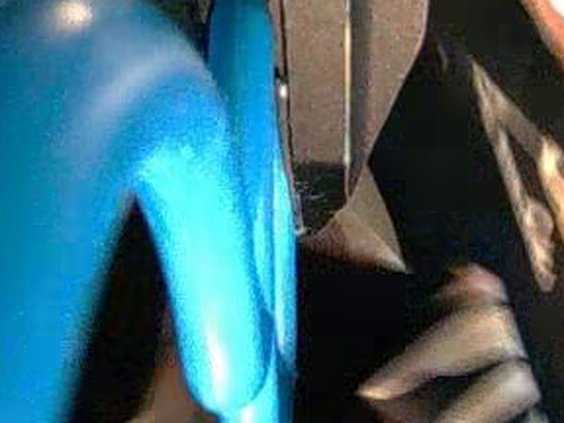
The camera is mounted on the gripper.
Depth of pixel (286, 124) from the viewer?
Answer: That's 7.9 cm.
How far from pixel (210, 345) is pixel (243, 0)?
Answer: It comes to 3.0 cm.
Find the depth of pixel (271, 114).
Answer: Around 7.5 cm.
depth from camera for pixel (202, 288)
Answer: Approximately 6.2 cm.
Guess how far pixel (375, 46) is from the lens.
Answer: Looks like 7.3 cm.
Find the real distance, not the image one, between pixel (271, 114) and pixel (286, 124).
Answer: It comes to 0.4 cm.
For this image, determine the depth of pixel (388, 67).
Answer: That's 7.5 cm.
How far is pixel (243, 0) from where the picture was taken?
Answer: It's roughly 7.2 cm from the lens.
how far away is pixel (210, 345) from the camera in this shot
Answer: Looks like 6.6 cm.
